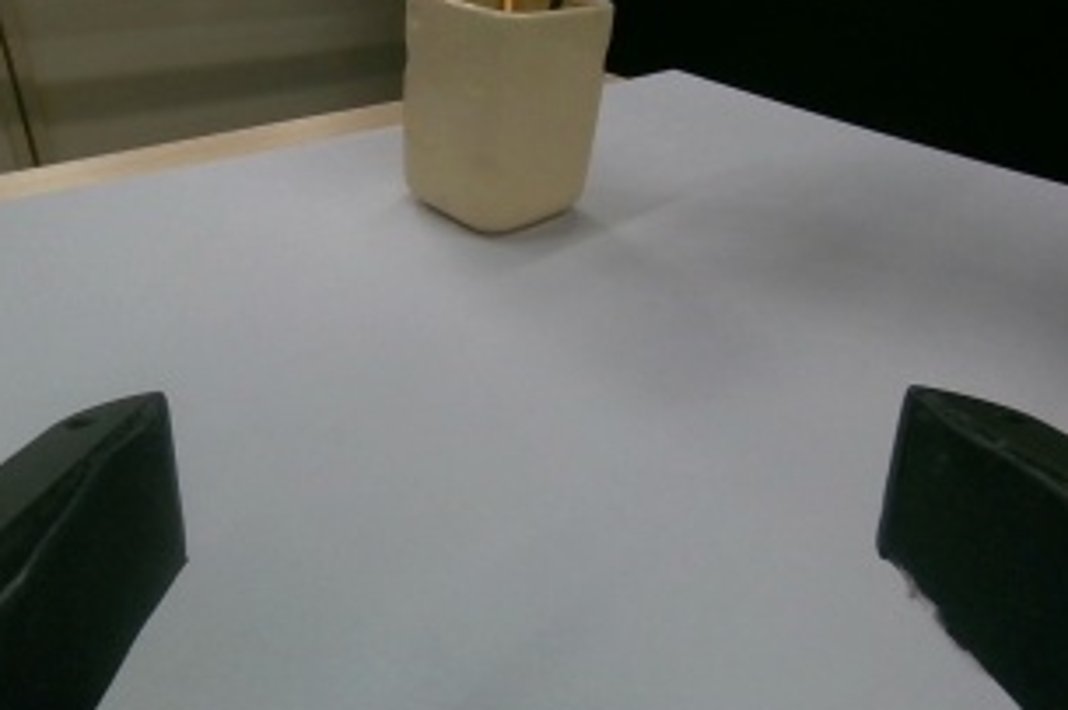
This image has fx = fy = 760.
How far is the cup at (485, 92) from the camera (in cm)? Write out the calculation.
Physical size ≈ 10.0 cm
Endpoints: (404, 92), (600, 92)
Size in pixels = 600 − 404 = 196 px
Distance from the camera = focal length × physical size / size in pixels = 760 × 10.0 / 196 = 38.8 cm
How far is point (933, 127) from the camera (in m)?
0.866
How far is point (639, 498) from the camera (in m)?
0.251
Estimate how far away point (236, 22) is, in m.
1.520
